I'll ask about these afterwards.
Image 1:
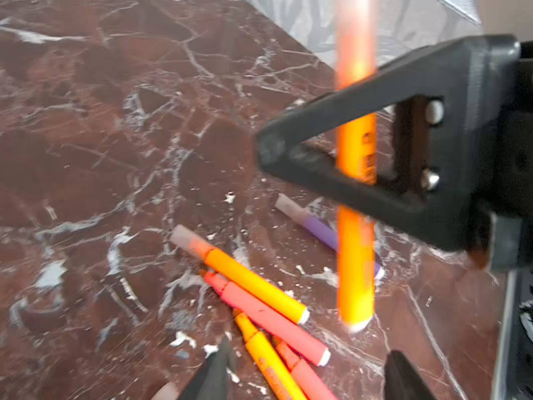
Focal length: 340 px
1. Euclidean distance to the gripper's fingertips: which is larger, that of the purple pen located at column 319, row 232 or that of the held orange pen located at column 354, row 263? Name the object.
purple pen
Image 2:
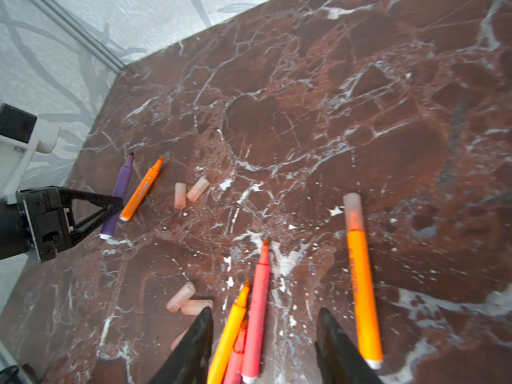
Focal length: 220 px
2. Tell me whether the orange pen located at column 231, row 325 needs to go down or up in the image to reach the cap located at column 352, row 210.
up
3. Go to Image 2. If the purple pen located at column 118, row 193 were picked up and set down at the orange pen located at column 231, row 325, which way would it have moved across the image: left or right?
right
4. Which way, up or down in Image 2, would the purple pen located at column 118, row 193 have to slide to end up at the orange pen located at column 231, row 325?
down
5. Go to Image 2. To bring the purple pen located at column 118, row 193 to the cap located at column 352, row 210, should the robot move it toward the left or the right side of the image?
right
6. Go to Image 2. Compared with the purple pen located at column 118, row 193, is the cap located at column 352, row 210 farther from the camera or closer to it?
closer
